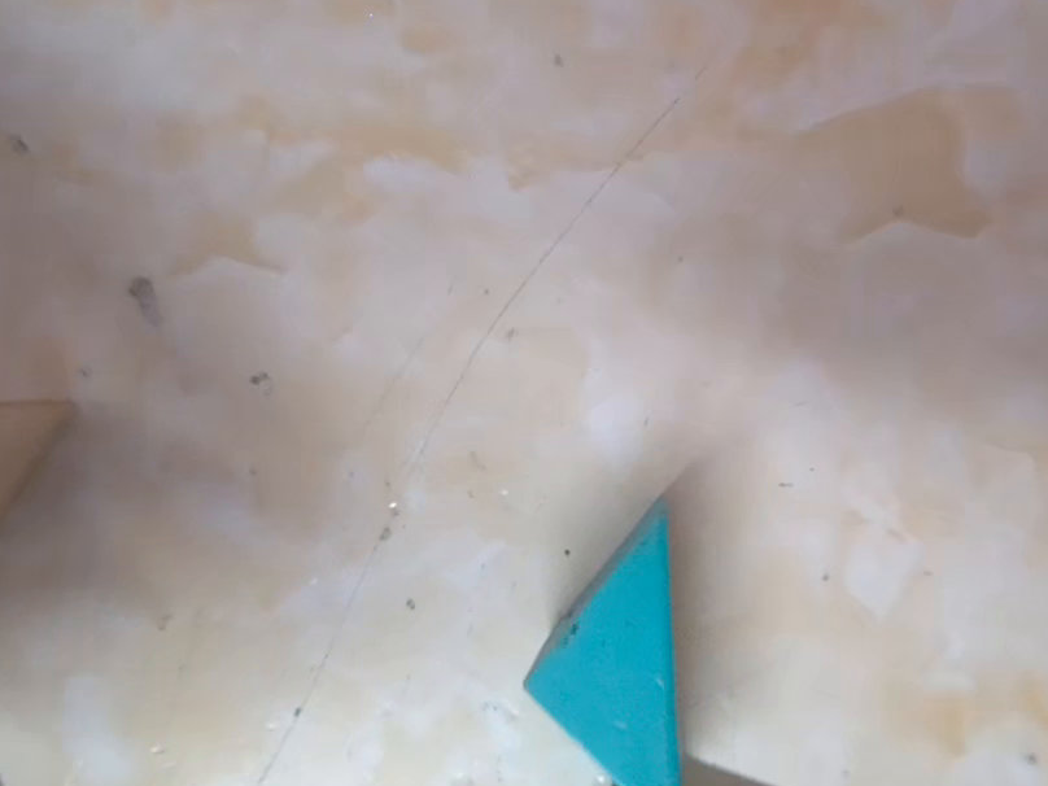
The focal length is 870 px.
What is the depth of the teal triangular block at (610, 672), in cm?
16.0
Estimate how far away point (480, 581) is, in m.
0.19
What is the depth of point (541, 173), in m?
0.19
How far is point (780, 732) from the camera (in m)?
0.19
